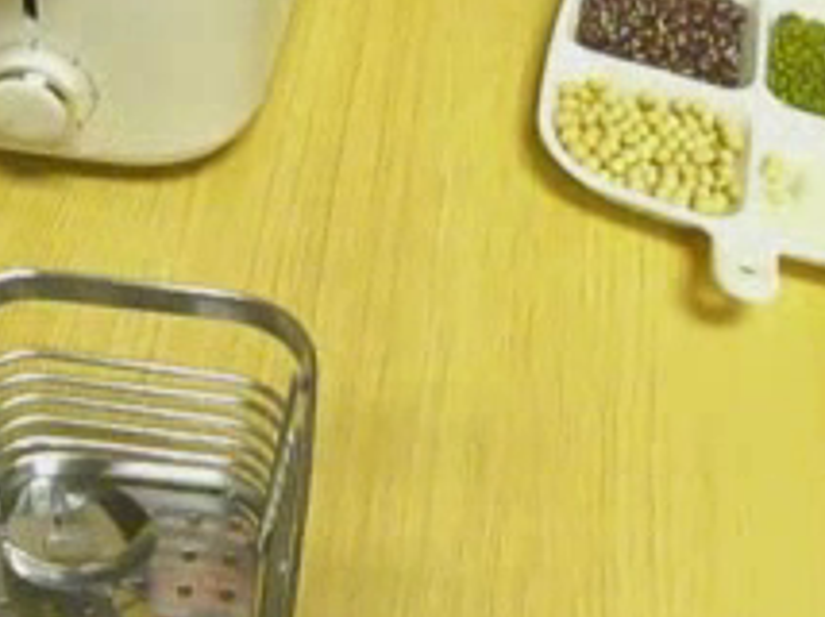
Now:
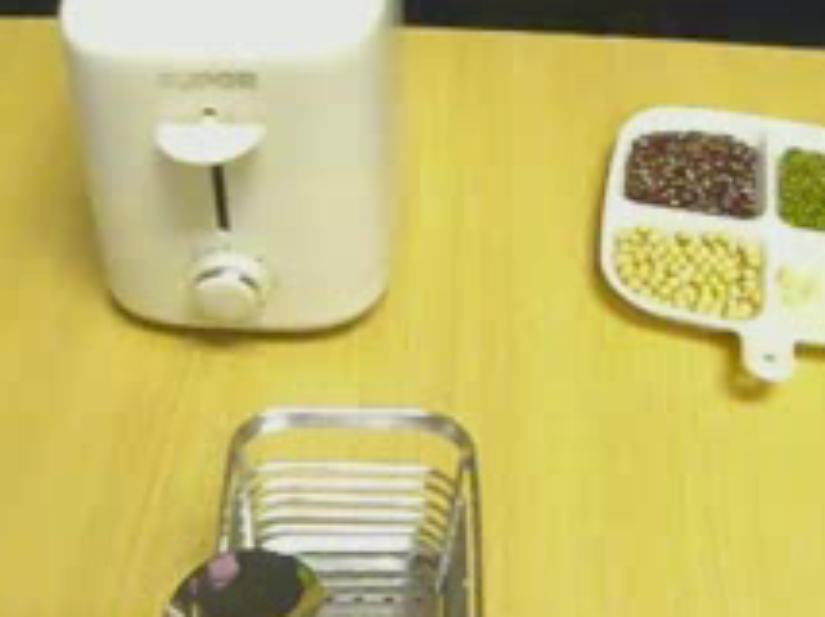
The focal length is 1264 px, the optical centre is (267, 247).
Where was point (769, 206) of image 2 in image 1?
[757, 77]
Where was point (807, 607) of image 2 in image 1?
[765, 609]
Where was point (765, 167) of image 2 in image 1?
[755, 30]
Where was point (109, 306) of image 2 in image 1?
out of view
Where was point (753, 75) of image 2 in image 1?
out of view
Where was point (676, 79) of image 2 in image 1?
out of view
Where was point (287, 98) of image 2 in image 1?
out of view
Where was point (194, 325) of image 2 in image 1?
out of view
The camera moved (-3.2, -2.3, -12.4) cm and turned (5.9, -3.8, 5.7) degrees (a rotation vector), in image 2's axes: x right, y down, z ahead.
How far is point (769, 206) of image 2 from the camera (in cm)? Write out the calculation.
Same point in image 1: (757, 77)
Lens distortion: too large to triangulate
Depth by eye ≈ 53.1 cm
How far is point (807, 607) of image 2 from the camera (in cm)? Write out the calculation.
Same point in image 1: (765, 609)
Lens distortion: too large to triangulate
Depth by eye ≈ 38.9 cm
